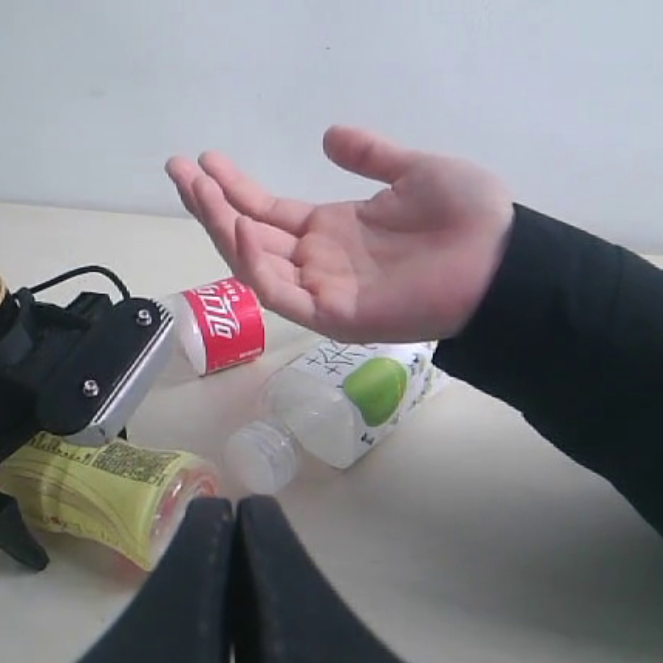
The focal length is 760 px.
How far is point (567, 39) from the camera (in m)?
0.608
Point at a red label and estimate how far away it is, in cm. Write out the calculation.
Position in the image: (226, 308)
Edges: (216, 281), (240, 363)
Apparent size = sqrt((240 - 216)**2 + (363 - 281)**2) = 85 px
True size ~ 6.3 cm
Distance from the camera = focal length * true size / apparent size = 760 * 6.3 / 85 = 56.3 cm
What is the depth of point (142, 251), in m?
0.750
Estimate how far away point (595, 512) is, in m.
0.430
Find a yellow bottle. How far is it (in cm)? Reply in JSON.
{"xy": [119, 495], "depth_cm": 39.0}
